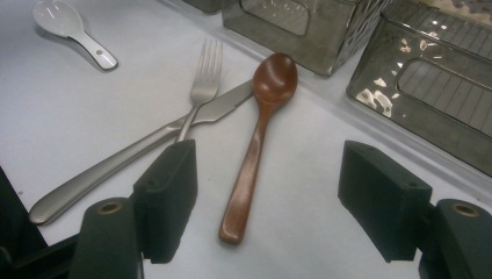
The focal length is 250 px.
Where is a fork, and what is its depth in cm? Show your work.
Pixel: (207, 76)
Endpoints: (191, 89), (213, 96)
Size in pixels = √((213 - 191)² + (96 - 89)²) = 23 px
Physical size ≈ 2.2 cm
Distance = focal length · physical size / size in pixels = 250 · 2.2 / 23 = 23.9 cm
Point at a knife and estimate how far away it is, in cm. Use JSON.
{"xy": [62, 198], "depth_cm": 16.6}
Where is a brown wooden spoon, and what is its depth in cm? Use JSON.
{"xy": [275, 73], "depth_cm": 22.8}
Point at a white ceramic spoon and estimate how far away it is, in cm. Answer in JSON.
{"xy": [57, 18], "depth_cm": 28.0}
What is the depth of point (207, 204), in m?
0.173
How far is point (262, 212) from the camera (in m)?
0.171
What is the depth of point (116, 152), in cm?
19.1
